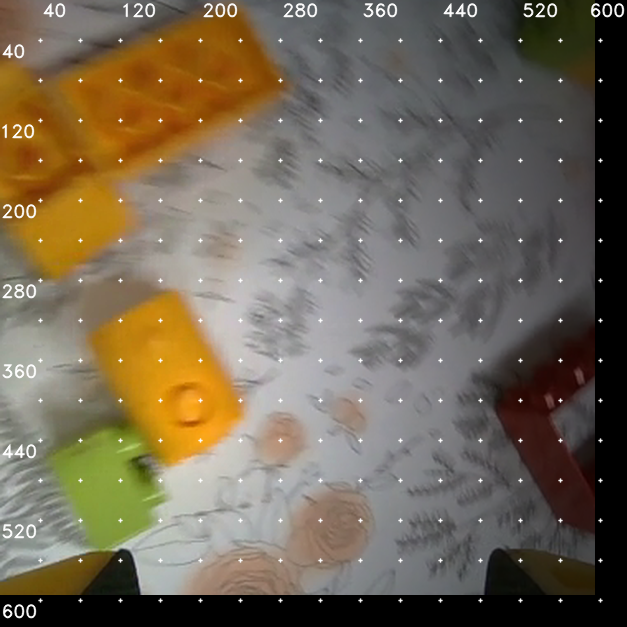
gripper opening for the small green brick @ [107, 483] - 2.4 centimeters
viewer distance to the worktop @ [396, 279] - 24.0 centimeters
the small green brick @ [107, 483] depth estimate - 17.7 centimeters
